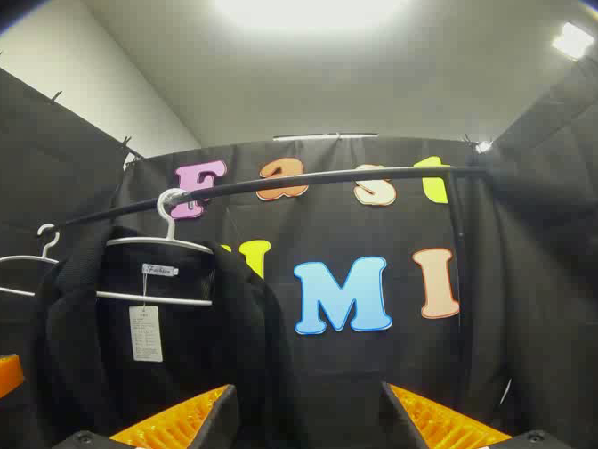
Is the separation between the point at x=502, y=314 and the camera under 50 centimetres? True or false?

false

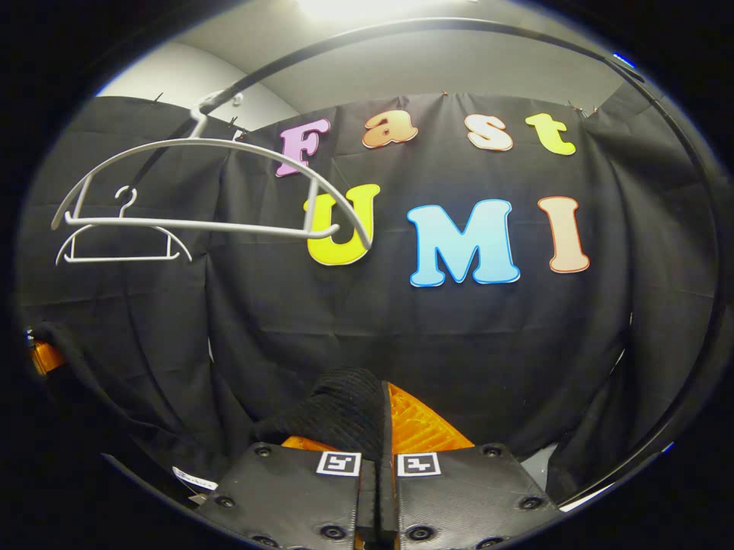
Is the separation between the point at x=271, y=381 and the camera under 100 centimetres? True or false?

true

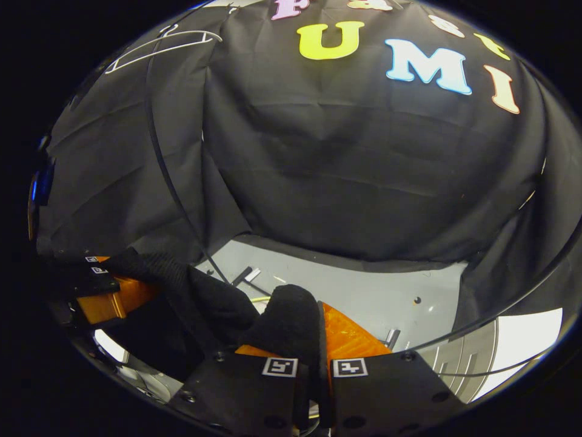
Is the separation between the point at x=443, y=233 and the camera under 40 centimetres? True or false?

false

